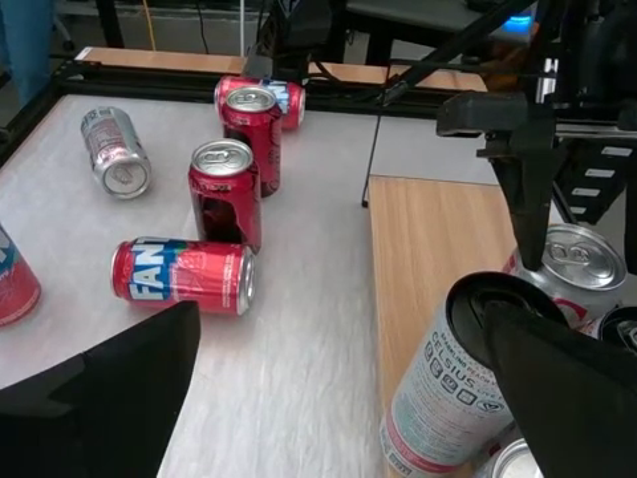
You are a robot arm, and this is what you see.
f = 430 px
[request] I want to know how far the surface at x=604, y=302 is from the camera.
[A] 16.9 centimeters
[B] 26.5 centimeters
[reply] B
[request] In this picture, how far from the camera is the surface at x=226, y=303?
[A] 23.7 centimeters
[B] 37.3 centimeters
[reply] B
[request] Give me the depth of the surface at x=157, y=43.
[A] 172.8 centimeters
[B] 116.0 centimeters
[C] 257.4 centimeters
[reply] C
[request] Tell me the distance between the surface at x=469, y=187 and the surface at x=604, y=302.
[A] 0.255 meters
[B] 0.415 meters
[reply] A
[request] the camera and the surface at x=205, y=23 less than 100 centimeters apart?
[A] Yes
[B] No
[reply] B
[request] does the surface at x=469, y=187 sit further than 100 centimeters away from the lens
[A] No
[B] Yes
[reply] A
